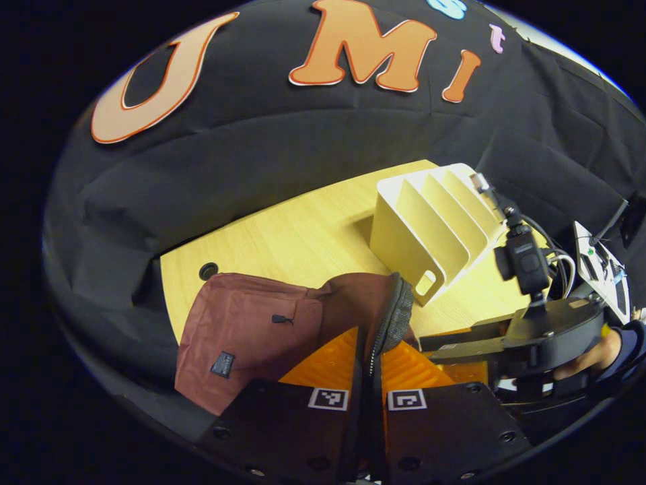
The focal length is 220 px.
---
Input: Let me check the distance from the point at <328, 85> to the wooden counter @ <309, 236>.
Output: Estimated: 414 millimeters.
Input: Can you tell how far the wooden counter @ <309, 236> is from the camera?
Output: Roughly 556 millimeters from the viewpoint.
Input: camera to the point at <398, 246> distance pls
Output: Depth: 408 millimeters.
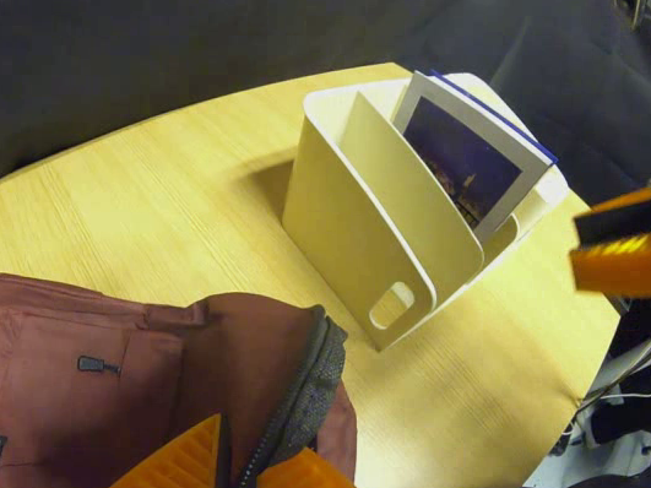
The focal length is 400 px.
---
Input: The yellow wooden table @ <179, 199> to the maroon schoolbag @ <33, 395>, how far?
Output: About 328 millimeters.
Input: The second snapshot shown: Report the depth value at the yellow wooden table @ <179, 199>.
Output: 478 millimeters.
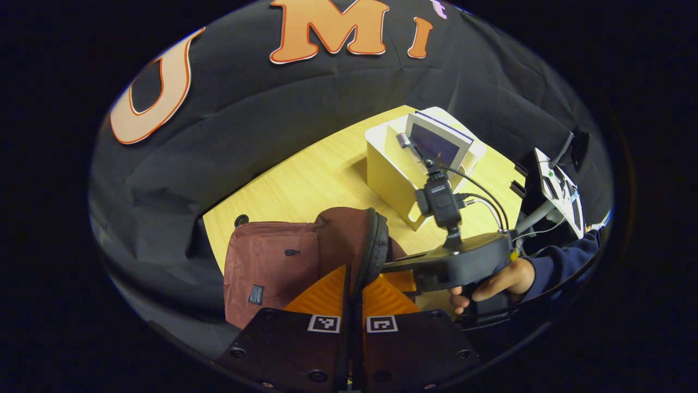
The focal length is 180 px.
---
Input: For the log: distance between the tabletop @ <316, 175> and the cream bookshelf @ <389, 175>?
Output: ~259 millimeters
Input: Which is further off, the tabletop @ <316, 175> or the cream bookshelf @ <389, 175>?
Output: The tabletop, it's more distant.
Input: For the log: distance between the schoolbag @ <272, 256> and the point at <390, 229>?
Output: I'd say 300 millimeters.
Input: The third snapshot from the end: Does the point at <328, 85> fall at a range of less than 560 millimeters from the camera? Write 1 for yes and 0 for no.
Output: 1
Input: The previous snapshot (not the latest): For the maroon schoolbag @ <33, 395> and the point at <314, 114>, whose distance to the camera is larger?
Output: It would be the point at <314, 114>.
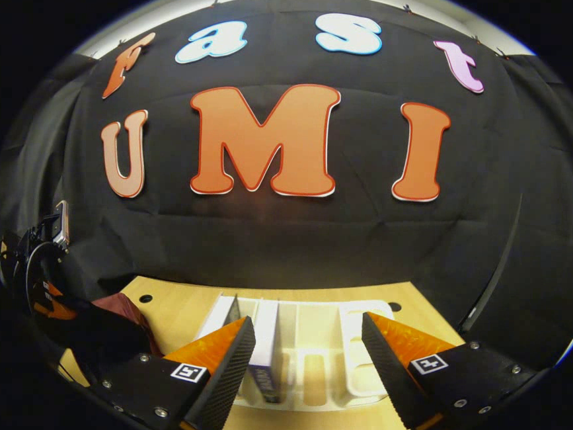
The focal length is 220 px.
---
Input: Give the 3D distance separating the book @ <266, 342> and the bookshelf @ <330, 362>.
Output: Somewhere around 258 millimeters.
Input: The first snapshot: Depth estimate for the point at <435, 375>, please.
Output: Somewhere near 74 millimeters.
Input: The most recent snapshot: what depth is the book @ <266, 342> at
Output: The book @ <266, 342> sits about 226 millimeters away.
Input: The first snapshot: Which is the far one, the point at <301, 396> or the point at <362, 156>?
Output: Looks like the point at <362, 156>.
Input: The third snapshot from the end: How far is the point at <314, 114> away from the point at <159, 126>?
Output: approx 302 millimeters
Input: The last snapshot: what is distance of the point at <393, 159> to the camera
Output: 444 millimeters or so.
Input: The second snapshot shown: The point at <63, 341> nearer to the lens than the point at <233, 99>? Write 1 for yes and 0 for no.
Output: 1
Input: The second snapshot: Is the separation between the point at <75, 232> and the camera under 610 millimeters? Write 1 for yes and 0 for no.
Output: 1
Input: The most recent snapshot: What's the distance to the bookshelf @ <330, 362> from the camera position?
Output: Its depth is about 357 millimeters.
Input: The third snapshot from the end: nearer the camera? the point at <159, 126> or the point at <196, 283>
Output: I'd say the point at <196, 283>.
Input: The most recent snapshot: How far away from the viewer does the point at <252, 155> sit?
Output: Looks like 463 millimeters.
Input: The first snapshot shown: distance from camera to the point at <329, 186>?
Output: Estimated at 711 millimeters.
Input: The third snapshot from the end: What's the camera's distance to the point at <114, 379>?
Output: 267 millimeters.
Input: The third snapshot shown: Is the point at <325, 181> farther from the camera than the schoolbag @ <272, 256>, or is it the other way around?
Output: The point at <325, 181> is the more distant one.
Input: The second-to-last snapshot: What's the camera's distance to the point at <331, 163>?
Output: Its depth is about 583 millimeters.
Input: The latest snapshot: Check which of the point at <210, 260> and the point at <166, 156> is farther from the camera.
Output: The point at <210, 260> sits farther back.
